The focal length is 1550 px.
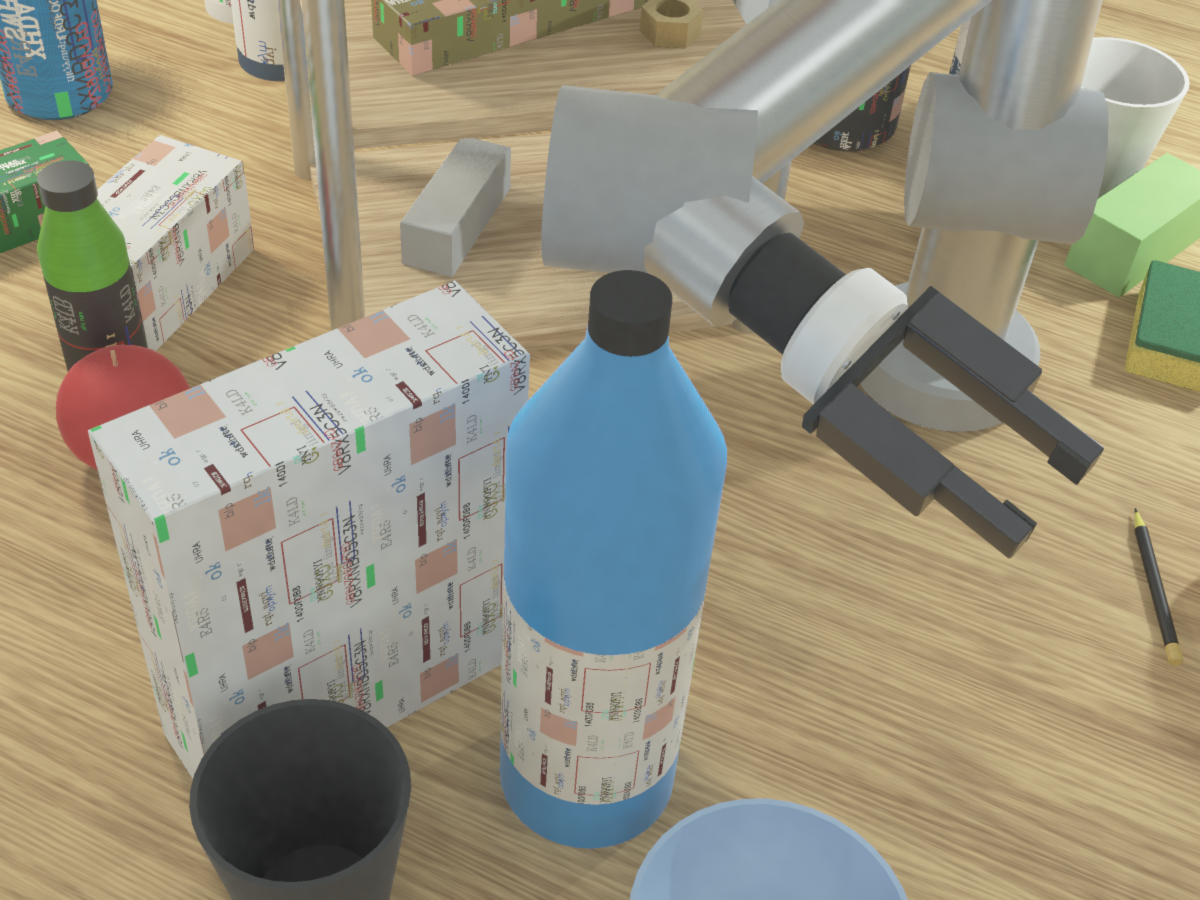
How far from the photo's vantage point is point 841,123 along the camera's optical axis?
1.155 metres

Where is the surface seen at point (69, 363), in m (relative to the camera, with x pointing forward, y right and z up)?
(0.924, -0.316, 0.052)

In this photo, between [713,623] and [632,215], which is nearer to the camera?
[632,215]

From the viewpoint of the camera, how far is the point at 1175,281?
3.421ft

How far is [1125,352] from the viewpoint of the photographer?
1.034 metres

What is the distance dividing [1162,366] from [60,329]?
687mm

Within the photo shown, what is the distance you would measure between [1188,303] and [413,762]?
59.9cm

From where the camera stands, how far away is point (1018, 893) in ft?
2.456

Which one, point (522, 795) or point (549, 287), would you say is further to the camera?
point (549, 287)

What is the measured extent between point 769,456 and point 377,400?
0.357m

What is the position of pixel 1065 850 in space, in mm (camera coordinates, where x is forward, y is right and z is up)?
(767, 230, -198)

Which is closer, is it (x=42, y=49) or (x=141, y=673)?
(x=141, y=673)

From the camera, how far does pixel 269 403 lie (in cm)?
64.4

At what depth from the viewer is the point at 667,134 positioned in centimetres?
71.9

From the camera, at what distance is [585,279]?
40.75 inches

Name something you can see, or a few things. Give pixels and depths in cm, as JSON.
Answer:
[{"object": "box", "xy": [322, 520], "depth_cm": 65.9}, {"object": "pen", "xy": [1157, 592], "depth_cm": 87.8}]

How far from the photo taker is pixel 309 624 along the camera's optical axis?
0.699 m

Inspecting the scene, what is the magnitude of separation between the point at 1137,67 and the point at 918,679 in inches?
21.66
